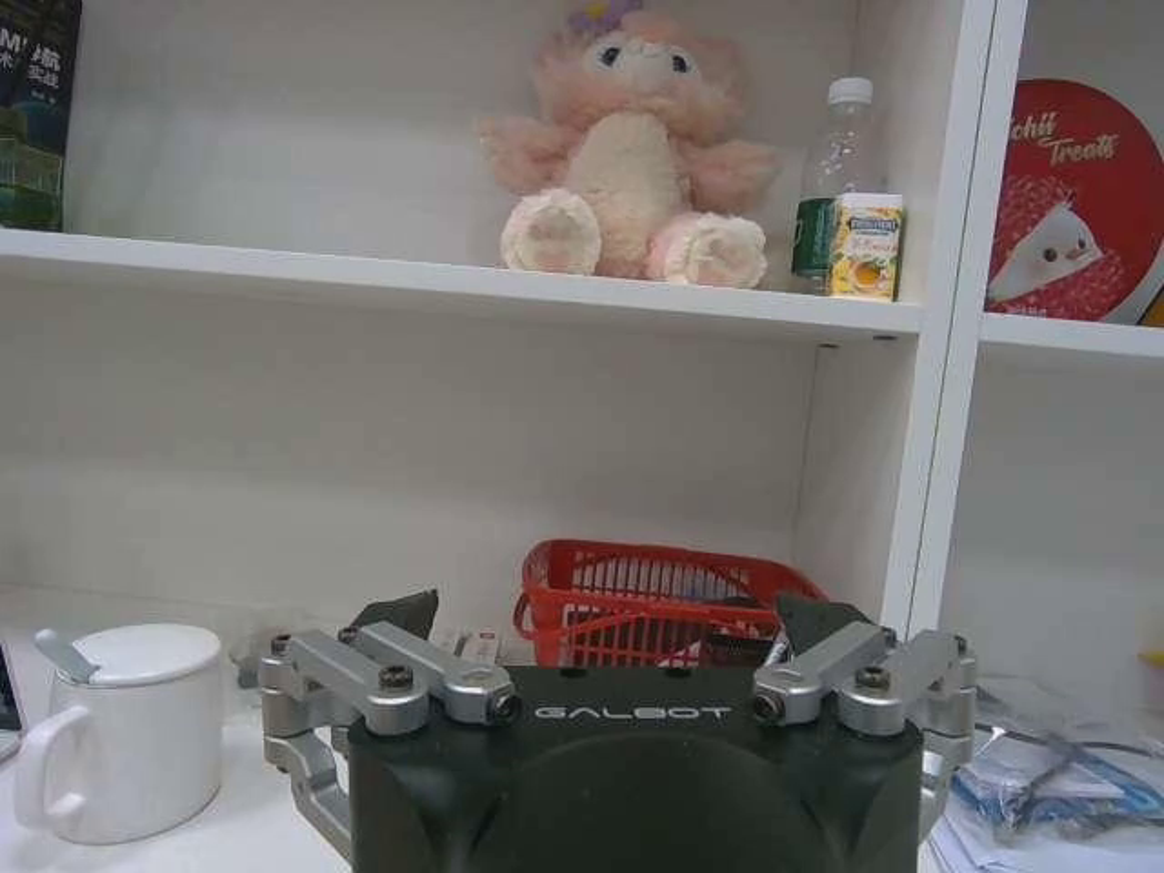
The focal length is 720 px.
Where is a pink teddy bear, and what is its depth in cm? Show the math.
Pixel: (622, 153)
Opposite edges: (480, 131), (774, 157)
Span in pixels = sqrt((774 - 480)^2 + (157 - 131)^2) = 295 px
True span ≈ 23.9 cm
Distance from the camera = focal length * true span / span in pixels = 720 * 23.9 / 295 = 58.3 cm
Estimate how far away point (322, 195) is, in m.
0.700
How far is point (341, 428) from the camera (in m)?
0.719
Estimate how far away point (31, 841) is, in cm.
38.5
